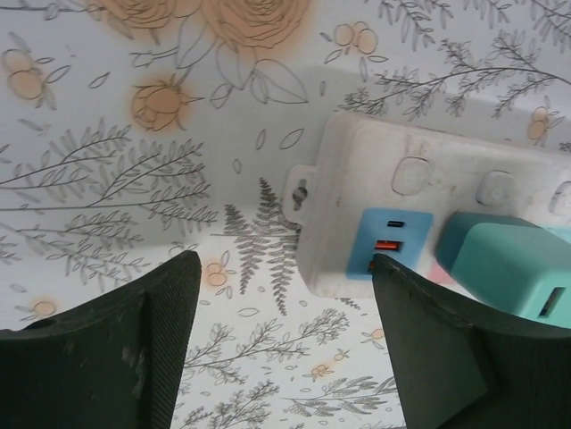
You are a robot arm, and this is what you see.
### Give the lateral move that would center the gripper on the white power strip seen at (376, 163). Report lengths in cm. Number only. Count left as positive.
-3.4

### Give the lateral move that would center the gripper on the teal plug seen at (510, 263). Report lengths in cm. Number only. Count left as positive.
-7.7

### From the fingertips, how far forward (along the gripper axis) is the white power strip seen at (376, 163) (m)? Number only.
0.019

